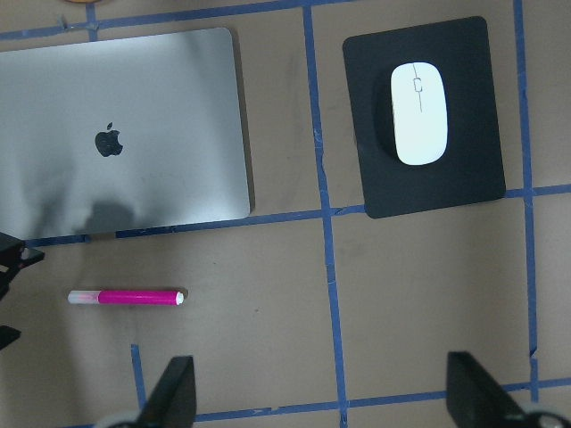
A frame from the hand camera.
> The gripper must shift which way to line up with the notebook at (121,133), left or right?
Left
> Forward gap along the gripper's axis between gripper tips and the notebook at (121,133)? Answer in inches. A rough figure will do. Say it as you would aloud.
Thirteen inches
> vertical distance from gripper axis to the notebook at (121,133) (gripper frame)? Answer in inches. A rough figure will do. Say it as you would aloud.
Up five inches
